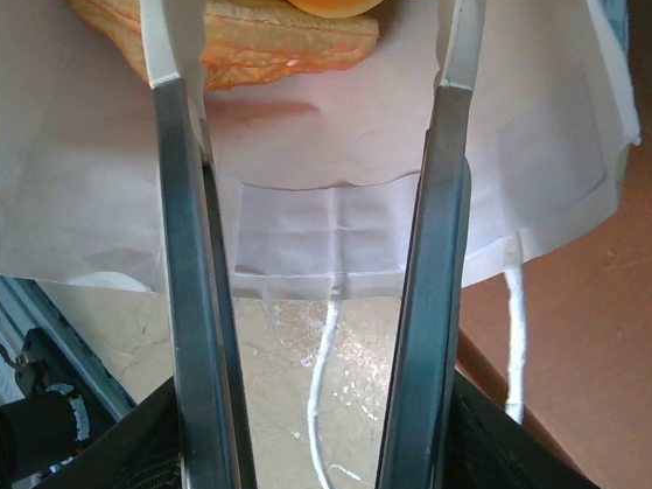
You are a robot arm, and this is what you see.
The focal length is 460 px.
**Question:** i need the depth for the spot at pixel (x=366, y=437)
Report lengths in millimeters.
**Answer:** About 265 mm.

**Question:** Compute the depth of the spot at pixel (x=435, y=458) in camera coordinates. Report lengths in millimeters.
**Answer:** About 74 mm.

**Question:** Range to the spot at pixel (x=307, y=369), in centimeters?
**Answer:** About 28 cm.

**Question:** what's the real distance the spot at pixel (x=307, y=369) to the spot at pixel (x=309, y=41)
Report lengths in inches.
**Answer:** About 7 in.

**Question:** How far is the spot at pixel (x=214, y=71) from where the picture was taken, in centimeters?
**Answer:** About 18 cm.

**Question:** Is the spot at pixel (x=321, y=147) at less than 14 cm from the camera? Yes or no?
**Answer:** No.

